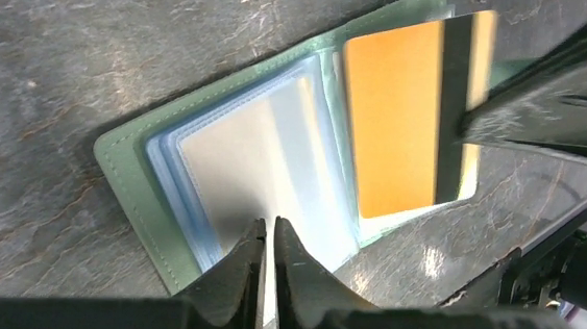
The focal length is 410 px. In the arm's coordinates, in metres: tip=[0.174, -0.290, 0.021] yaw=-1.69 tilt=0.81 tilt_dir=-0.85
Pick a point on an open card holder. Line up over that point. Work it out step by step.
Open card holder: pixel (247, 157)
Spot straight below the gripper: (246, 219)
Offset right in the picture ≈ -0.004 m
Offset up in the picture ≈ 0.028 m
Picture right, in the arm's axes = (cos(yaw), sin(yaw)) = (cos(-1.69), sin(-1.69)) = (-0.119, -0.993)
Picture up, in the arm's axes = (-sin(yaw), cos(yaw)) = (0.993, -0.119)
Move = offset right × picture right + offset up × picture up = -0.004 × (-0.119, -0.993) + 0.028 × (0.993, -0.119) = (0.028, 0.001) m
Target = tip + move = (0.174, -0.290) + (0.028, 0.001) = (0.202, -0.289) m
Length of the move = √(0.028² + 0.001²) = 0.028 m
Lined up already (within 0.02 m)? 0.028 ≥ 0.02, so no
